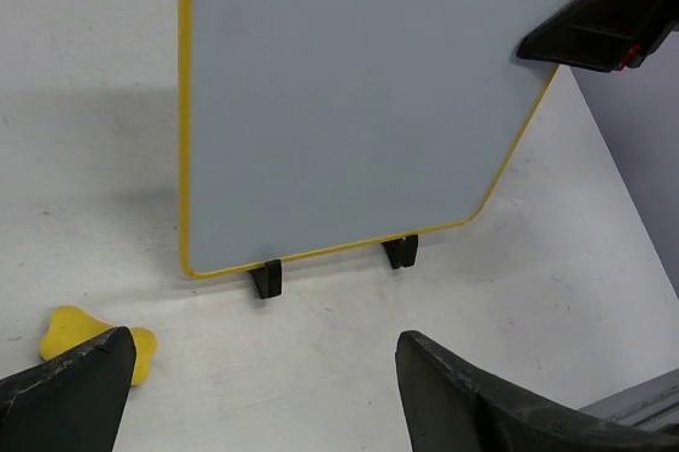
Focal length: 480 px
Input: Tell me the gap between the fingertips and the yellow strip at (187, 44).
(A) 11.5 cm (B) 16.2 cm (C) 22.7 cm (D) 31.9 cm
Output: B
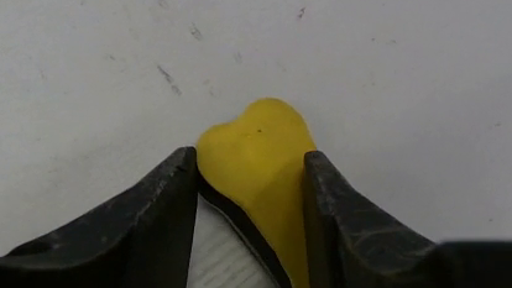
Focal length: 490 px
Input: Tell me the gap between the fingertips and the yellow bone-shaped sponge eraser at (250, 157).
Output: 0.4 cm
